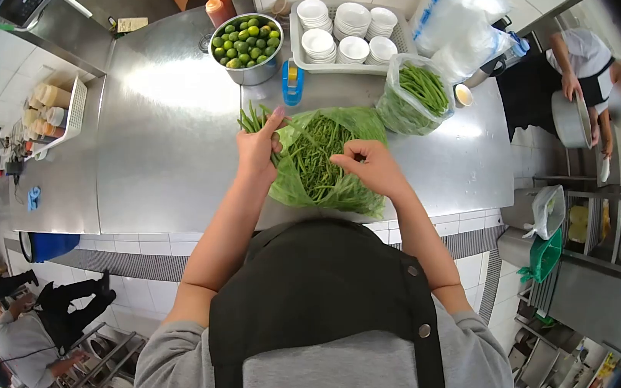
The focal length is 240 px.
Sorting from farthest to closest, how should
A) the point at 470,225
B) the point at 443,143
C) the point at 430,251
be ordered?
the point at 470,225 → the point at 443,143 → the point at 430,251

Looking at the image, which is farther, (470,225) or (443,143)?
(470,225)

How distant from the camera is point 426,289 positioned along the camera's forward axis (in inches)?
8.59

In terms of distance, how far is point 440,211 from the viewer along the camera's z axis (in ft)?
2.002

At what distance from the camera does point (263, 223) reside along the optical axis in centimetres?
58.8

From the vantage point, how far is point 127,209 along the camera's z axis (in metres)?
0.580

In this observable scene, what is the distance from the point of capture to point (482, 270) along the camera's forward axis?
1572mm

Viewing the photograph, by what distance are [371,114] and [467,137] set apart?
1.176ft

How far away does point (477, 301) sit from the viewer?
155.4 centimetres

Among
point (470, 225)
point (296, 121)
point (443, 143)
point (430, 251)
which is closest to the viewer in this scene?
point (430, 251)

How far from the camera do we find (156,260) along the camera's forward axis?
54.30 inches

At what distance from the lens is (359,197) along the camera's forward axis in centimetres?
51.6

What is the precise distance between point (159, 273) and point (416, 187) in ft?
5.576

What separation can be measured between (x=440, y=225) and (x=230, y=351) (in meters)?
1.746

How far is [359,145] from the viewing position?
0.369 meters

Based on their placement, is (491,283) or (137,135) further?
(491,283)

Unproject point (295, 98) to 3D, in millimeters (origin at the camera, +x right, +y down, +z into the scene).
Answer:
(-35, -229, 531)

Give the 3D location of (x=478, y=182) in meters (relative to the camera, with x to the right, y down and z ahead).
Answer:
(0.533, -0.040, 0.608)

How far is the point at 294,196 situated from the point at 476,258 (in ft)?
6.115

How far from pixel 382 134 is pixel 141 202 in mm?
700

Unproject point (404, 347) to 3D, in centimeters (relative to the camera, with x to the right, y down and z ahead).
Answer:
(9.0, 14.3, 17.5)

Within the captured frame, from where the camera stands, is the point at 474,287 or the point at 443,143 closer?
the point at 443,143

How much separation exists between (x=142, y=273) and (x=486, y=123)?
219.9cm
